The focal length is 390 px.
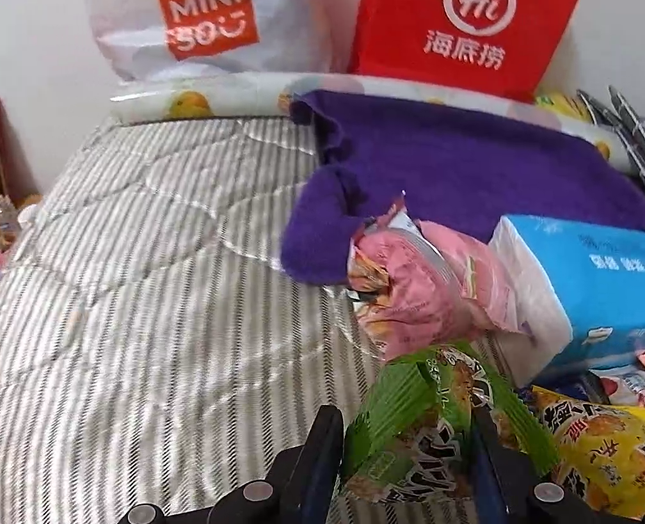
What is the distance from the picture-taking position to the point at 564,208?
32.0 centimetres

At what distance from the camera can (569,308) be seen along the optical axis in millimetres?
156

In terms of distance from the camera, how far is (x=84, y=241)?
0.246 metres

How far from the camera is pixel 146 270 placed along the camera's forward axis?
230mm

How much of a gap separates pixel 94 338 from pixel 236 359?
8.7 centimetres

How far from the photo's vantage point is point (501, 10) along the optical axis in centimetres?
34.8

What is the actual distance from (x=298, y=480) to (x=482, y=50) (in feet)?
1.533

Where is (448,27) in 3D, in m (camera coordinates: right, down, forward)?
(0.124, -0.269, 0.372)

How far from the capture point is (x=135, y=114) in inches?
13.90

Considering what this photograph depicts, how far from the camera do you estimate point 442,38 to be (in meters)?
0.382

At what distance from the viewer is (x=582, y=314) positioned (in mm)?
154

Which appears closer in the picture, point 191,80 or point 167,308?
point 167,308

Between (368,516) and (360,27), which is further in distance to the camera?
(360,27)

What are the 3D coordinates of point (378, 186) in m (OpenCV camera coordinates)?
(0.042, -0.059, 0.302)

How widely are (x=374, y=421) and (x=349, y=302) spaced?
118mm

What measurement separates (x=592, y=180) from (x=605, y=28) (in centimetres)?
33.6

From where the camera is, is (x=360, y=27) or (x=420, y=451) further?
(x=360, y=27)
